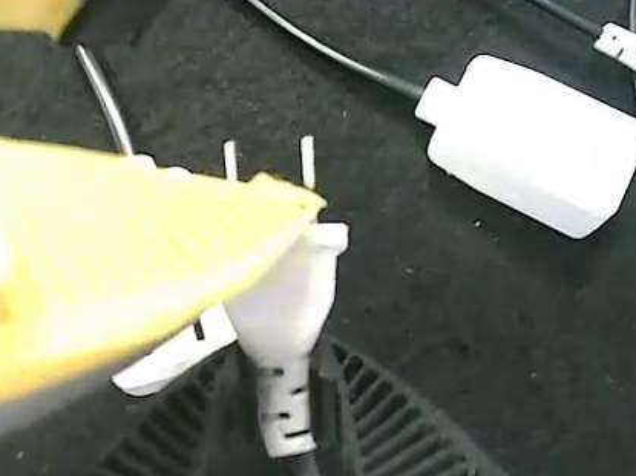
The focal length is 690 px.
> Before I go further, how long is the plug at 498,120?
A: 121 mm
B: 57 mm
B
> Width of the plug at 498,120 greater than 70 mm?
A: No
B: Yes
A
